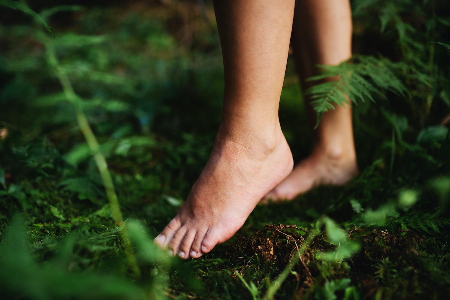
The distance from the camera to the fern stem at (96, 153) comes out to 12 inches.
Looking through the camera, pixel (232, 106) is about 8 inches away.
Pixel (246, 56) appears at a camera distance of 8 inches.
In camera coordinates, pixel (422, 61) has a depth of 11 inches.
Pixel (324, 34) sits 10 inches from the camera.
